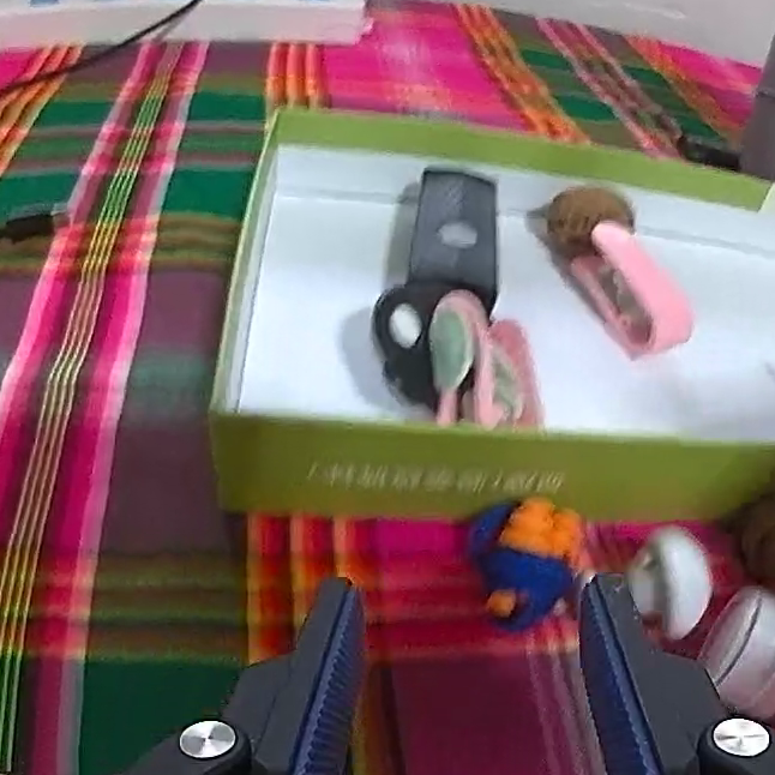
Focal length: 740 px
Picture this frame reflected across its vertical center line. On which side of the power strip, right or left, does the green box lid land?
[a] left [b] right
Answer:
a
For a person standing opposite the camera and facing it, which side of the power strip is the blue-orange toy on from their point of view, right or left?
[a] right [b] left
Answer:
b
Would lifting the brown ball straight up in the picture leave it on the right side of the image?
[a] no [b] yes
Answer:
b
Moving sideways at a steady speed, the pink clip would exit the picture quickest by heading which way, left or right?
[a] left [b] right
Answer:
b
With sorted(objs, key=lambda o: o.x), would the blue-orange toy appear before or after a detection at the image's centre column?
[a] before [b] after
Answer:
b
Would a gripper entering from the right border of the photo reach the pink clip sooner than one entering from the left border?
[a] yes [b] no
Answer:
a
